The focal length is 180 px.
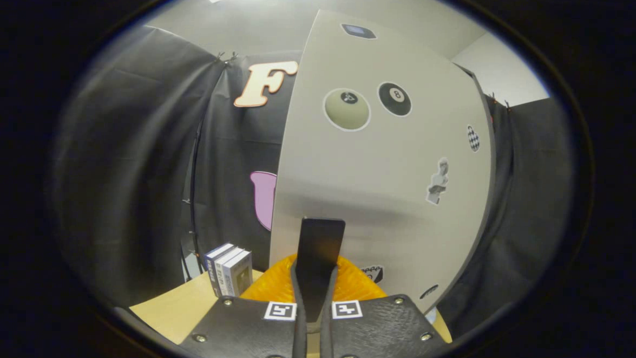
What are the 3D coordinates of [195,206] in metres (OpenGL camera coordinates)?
(-0.592, -0.144, -0.704)

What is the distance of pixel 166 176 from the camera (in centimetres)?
58.3

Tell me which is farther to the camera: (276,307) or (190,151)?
(190,151)

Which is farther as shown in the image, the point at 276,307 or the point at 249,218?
the point at 249,218

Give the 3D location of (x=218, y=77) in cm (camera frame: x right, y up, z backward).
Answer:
(-51.8, 62.3, -67.7)

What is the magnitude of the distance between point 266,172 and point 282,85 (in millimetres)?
433

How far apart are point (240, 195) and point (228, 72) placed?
0.737 meters

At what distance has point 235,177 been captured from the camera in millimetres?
698

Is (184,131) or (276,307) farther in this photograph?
(184,131)

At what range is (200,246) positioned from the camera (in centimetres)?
71.3

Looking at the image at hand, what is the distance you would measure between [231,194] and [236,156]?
0.191 m

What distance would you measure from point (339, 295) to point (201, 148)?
0.854m

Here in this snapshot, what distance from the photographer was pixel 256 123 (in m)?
0.673

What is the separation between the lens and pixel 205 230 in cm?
70.7

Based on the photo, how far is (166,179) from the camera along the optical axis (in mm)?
581

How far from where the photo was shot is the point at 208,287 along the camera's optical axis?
0.535 meters

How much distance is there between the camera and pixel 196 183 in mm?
696

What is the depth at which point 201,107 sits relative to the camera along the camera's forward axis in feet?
2.155

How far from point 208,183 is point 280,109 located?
0.492 meters

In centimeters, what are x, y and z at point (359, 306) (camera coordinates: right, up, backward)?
(2.1, -7.2, -6.4)

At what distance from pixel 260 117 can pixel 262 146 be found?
0.476 ft
